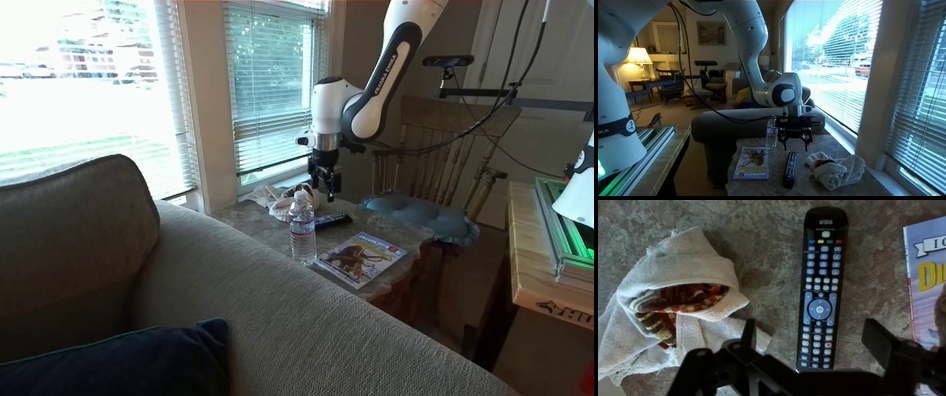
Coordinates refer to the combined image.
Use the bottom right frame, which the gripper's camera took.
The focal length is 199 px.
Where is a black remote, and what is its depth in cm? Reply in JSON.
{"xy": [822, 278], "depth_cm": 21.0}
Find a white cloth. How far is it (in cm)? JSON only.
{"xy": [690, 265], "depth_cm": 19.9}
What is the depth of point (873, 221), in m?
0.223
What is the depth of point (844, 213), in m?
0.202
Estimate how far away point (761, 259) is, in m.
0.256
